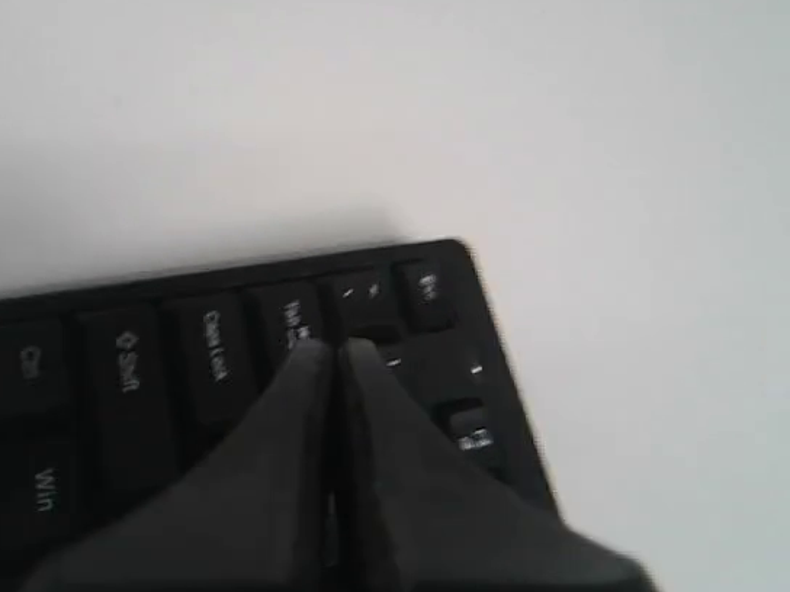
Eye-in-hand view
1. width of the key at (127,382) less than 3cm?
yes
2. hey, quick one: which side does the keyboard at (39,414) need to scoot toward to be centred horizontally in the picture?
right
